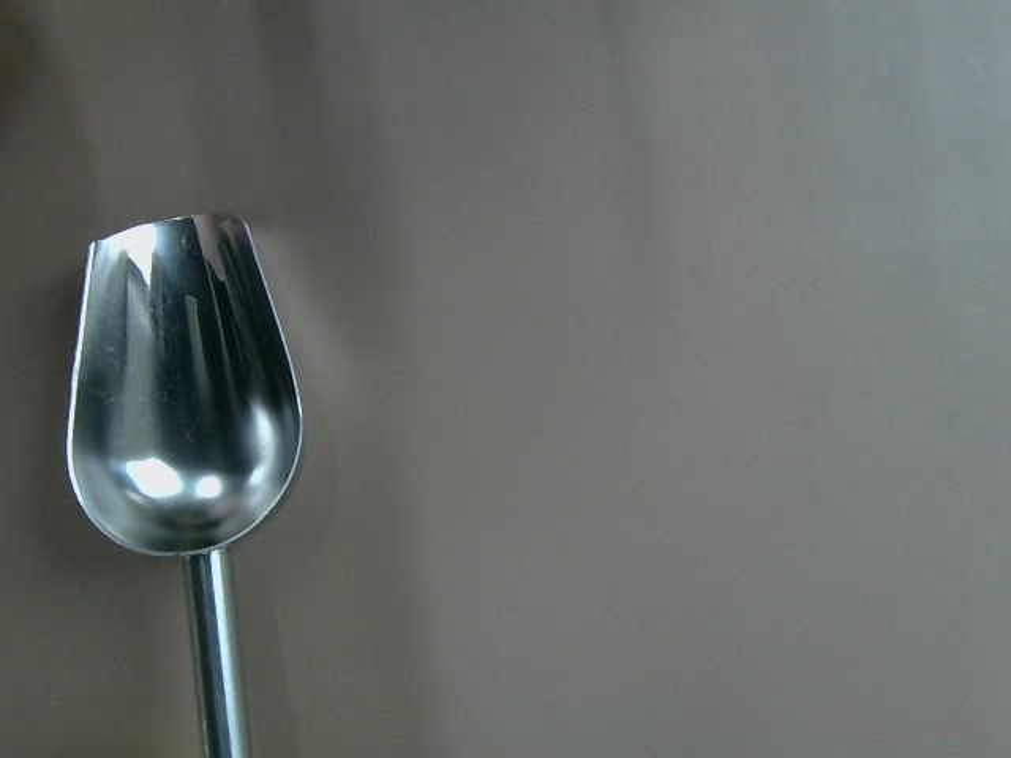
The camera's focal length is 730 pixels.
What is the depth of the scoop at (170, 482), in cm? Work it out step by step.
Physical span ≈ 8.6 cm
Endpoints: (71, 475), (285, 491)
Apparent span = √((285 - 71)² + (491 - 475)²) = 215 px
Depth = focal length · physical span / apparent span = 730 · 8.6 / 215 = 29.2 cm
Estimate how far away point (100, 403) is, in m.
0.31
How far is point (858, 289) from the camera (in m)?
0.34
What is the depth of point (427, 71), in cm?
33.1
